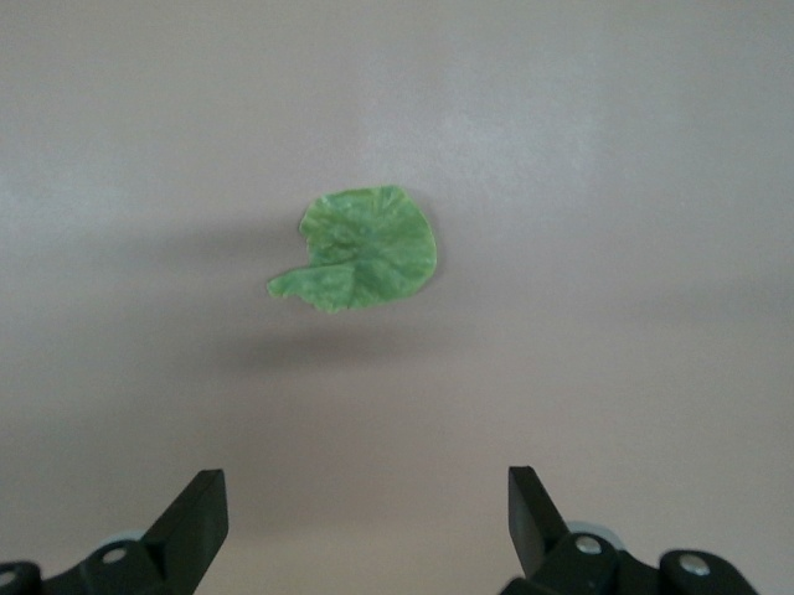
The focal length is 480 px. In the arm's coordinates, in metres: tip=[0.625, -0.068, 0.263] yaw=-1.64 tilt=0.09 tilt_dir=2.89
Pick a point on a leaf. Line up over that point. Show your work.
Leaf: pixel (370, 241)
Spot straight below the gripper: (389, 305)
Error right in the image ≈ -0.016 m
Error up in the image ≈ 0.057 m
Image right, in the arm's axes = (cos(yaw), sin(yaw)) = (cos(-1.64), sin(-1.64)) = (-0.069, -0.998)
Image up, in the arm's axes = (-sin(yaw), cos(yaw)) = (0.998, -0.069)
Move = error right * image right + error up * image up = -0.016 * (-0.069, -0.998) + 0.057 * (0.998, -0.069) = (0.058, 0.012) m
New position = tip + move = (0.625, -0.068) + (0.058, 0.012) = (0.683, -0.056) m
Distance to move = sqrt(0.058^2 + 0.012^2) = 0.059 m
Lined up to begin with (within 0.02 m)? 0.059 >= 0.02, so no
